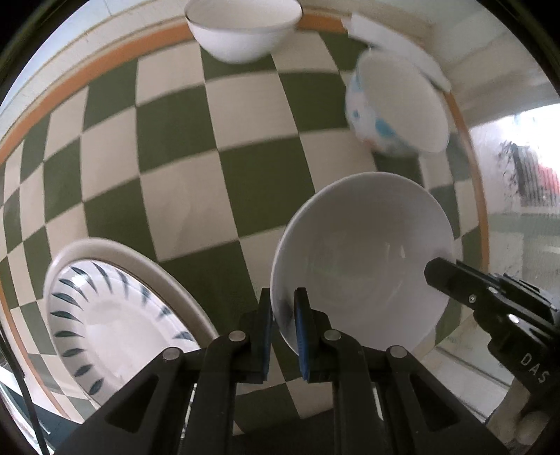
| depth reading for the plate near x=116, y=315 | 13.7 cm |
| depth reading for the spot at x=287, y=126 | 17.9 cm |
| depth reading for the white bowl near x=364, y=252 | 13.6 cm |
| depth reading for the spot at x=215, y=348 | 6.2 cm |
